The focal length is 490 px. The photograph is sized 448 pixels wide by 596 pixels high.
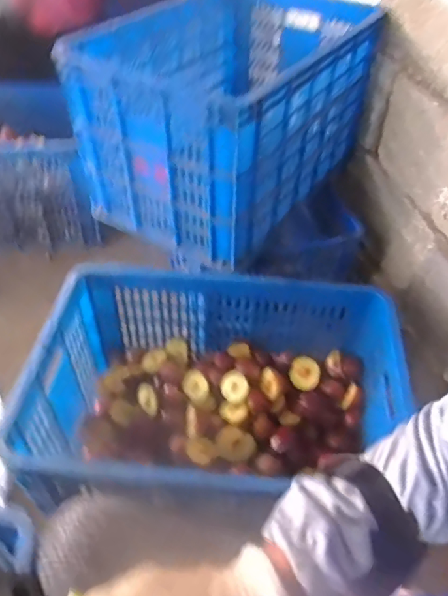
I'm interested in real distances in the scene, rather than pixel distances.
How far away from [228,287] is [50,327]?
293 millimetres

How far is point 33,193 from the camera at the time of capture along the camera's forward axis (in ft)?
4.001

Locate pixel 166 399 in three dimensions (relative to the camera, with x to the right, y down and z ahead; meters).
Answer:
(-0.102, 0.180, 0.866)

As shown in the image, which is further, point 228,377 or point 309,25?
point 309,25

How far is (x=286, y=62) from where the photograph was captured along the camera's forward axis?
3.670ft

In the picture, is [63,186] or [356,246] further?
[63,186]

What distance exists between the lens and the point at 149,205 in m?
0.858

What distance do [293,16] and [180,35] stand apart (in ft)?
0.816

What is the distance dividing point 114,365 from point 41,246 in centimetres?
51.4

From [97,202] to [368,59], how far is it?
59.7 cm

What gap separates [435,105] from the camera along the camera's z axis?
2.724 ft

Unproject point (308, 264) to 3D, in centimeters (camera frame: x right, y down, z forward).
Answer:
(16.7, -6.6, 96.5)

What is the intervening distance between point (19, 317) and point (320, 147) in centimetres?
77.4

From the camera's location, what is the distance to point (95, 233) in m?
1.264

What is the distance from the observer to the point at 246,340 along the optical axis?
93.1 cm

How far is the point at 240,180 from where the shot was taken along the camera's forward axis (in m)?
0.747

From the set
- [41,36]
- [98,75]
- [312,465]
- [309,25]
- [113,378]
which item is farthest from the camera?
[41,36]

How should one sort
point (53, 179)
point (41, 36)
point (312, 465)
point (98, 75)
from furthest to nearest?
point (41, 36)
point (53, 179)
point (312, 465)
point (98, 75)

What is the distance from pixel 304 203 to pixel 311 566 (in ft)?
2.894

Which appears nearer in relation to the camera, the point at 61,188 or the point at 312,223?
the point at 312,223

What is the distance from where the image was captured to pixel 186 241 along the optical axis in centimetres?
86.1

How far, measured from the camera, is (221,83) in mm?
1102

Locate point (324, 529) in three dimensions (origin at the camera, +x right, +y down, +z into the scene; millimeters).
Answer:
(66, 153, 320)
